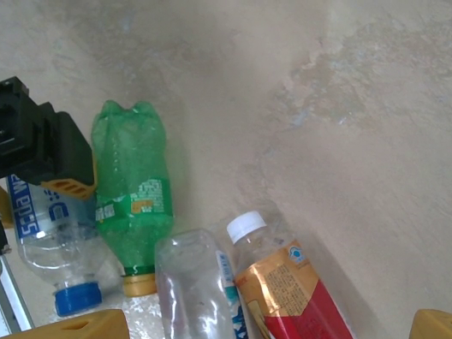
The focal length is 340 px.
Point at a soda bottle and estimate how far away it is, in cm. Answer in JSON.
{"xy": [54, 240], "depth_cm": 25.9}
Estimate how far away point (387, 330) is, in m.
0.278
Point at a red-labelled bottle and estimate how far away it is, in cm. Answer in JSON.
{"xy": [294, 318], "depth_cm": 22.9}
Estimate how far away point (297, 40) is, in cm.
35.4
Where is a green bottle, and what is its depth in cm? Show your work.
Pixel: (132, 197)
Opposite edges: (127, 107), (139, 295)
Size in the image = √((139 − 127)² + (295 − 107)²) = 188 px
Physical size ≈ 15.6 cm
Depth = focal length × physical size / size in the image = 340 × 15.6 / 188 = 28.2 cm
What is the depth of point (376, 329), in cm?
27.9
